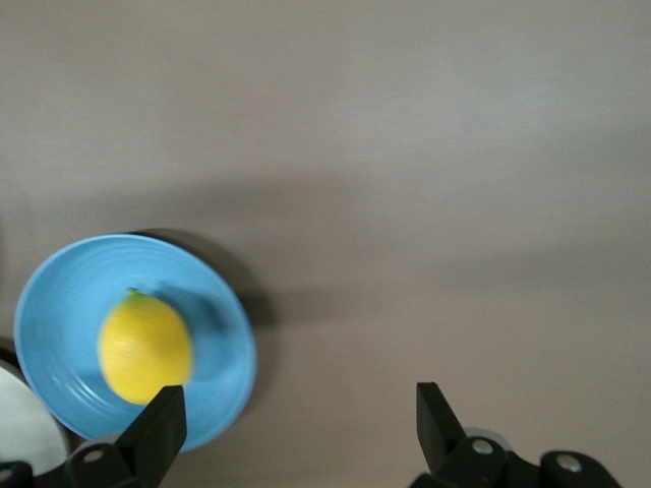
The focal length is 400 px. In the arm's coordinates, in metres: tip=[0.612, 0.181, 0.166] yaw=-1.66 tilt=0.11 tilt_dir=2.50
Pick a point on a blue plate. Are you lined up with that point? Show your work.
Blue plate: pixel (71, 295)
Going straight down, the gripper lands at: (324, 275)
Error right in the image ≈ -0.215 m
Error up in the image ≈ -0.013 m
Image right, in the arm's axes = (cos(yaw), sin(yaw)) = (cos(-1.66), sin(-1.66)) = (-0.089, -0.996)
Image up, in the arm's axes = (-sin(yaw), cos(yaw)) = (0.996, -0.089)
Move = error right * image right + error up * image up = -0.215 * (-0.089, -0.996) + (-0.013) * (0.996, -0.089) = (0.006, 0.215) m
Goal = tip + move = (0.612, 0.181) + (0.006, 0.215) = (0.618, 0.396) m
Distance to move = sqrt(0.006^2 + 0.215^2) = 0.215 m
Lined up (within 0.02 m)? 0.215 >= 0.02, so no
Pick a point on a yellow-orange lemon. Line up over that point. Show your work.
Yellow-orange lemon: pixel (145, 349)
Going straight down, the gripper lands at: (324, 275)
Error right in the image ≈ -0.129 m
Error up in the image ≈ -0.039 m
Image right, in the arm's axes = (cos(yaw), sin(yaw)) = (cos(-1.66), sin(-1.66)) = (-0.089, -0.996)
Image up, in the arm's axes = (-sin(yaw), cos(yaw)) = (0.996, -0.089)
Move = error right * image right + error up * image up = -0.129 * (-0.089, -0.996) + (-0.039) * (0.996, -0.089) = (-0.027, 0.132) m
Goal = tip + move = (0.612, 0.181) + (-0.027, 0.132) = (0.585, 0.313) m
Distance to move = sqrt((-0.027)^2 + 0.132^2) = 0.135 m
Already lined up (within 0.02 m)? 0.135 >= 0.02, so no
